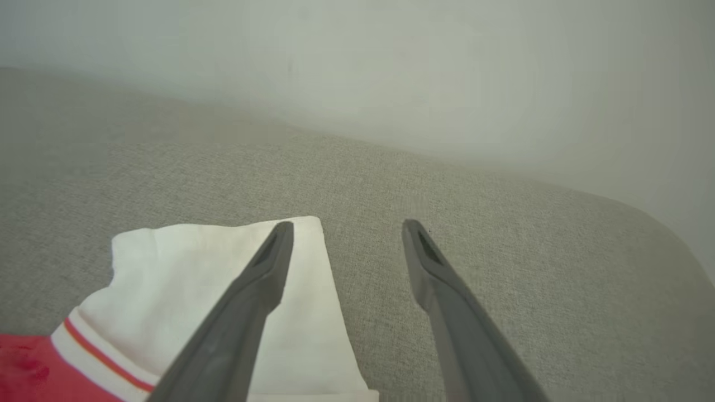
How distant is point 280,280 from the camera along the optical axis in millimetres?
90

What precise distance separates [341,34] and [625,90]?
332 millimetres

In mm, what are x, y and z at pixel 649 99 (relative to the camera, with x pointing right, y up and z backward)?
(334, 142, -297)

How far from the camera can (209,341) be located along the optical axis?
0.204 ft

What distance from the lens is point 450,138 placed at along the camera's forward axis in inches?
15.19

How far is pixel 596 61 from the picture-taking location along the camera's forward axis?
0.284 metres

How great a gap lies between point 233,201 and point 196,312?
0.089 metres

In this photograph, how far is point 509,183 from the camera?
27.4 cm

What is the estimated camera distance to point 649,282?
21.4 cm

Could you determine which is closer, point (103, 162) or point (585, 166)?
point (103, 162)

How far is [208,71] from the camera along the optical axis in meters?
0.379

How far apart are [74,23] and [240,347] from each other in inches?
22.28

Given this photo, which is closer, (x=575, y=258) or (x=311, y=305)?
(x=311, y=305)

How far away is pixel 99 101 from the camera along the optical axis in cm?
28.3

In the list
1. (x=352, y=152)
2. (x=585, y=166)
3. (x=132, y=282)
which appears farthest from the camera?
(x=585, y=166)

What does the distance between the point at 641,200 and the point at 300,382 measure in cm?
53.1

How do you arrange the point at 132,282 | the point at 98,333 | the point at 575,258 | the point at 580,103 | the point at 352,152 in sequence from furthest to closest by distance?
the point at 580,103
the point at 352,152
the point at 575,258
the point at 132,282
the point at 98,333

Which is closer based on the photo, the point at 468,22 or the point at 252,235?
the point at 252,235

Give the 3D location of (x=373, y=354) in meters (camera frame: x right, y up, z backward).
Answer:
(0.008, -0.074, -0.152)

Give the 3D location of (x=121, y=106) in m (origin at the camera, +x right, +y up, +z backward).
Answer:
(-0.255, 0.124, -0.282)

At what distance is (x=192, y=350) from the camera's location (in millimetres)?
60

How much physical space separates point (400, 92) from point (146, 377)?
0.366 meters

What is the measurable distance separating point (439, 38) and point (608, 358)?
1.078 feet
